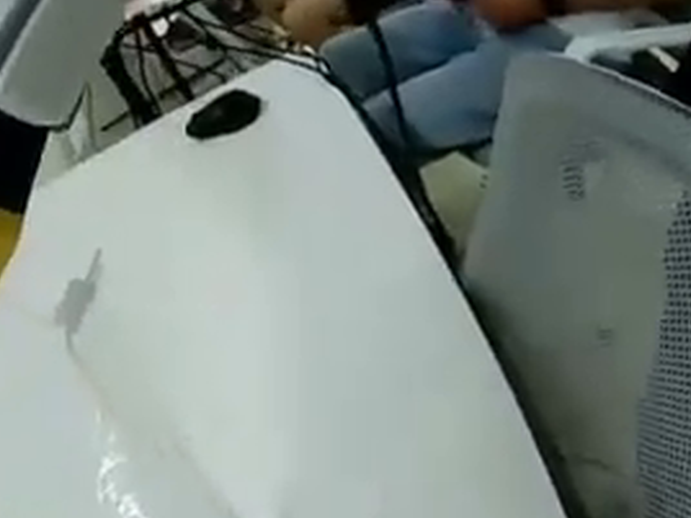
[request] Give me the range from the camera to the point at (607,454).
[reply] It's about 262 millimetres away.
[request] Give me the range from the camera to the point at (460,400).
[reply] It's about 323 millimetres away.
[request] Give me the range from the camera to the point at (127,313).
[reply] It's about 486 millimetres away.
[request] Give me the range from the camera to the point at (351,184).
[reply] It's about 499 millimetres away.
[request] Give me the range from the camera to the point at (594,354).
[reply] It's about 274 millimetres away.
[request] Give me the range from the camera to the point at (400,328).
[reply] It's about 375 millimetres away.
